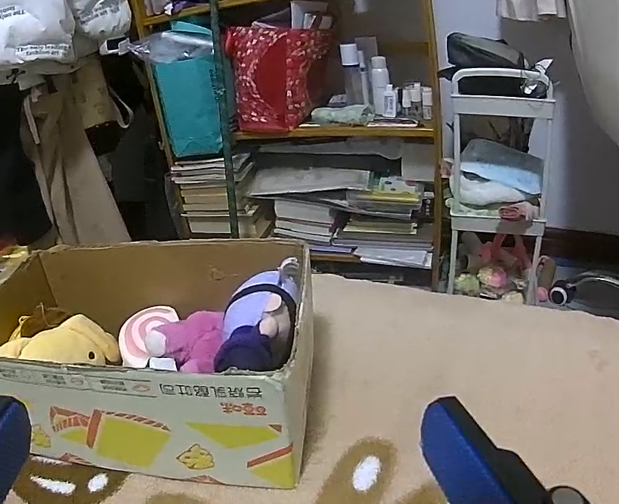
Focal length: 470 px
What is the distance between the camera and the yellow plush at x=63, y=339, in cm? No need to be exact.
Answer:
33 cm.
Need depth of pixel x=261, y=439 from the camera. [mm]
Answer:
That's 253 mm.
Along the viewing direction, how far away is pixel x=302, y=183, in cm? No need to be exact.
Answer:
Approximately 114 cm.
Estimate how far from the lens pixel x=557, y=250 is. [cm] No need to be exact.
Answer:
Pixel x=557, y=250 sits about 124 cm away.
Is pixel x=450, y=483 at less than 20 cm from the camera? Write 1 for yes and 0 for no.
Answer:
1
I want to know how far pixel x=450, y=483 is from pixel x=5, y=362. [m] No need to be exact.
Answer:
Somewhere around 0.26 m.
